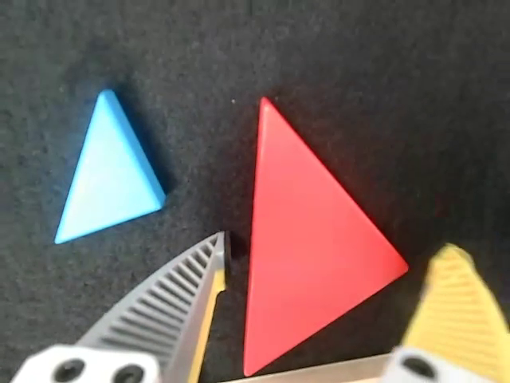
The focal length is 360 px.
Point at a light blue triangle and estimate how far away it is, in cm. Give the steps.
Location: (107, 171)
Edges: (77, 165), (162, 191)
Span in pixels = sqrt((162 - 77)^2 + (191 - 165)^2) = 89 px
Real span: about 2.4 cm
Distance = focal length * real span / span in pixels = 360 * 2.4 / 89 = 9.7 cm
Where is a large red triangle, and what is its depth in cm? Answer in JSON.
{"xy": [302, 239], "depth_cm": 10.7}
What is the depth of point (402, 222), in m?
0.11
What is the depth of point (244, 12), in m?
0.09
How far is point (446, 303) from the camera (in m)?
0.09
